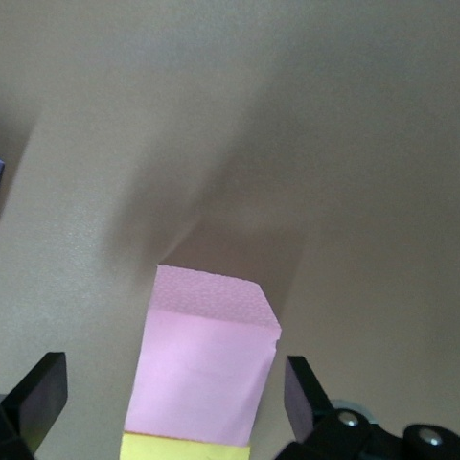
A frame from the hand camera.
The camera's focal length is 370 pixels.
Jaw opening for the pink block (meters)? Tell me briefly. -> Something like 0.057 meters.
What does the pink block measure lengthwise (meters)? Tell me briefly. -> Around 0.083 meters, longest side.
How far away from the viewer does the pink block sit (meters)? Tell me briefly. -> Roughly 0.163 meters.
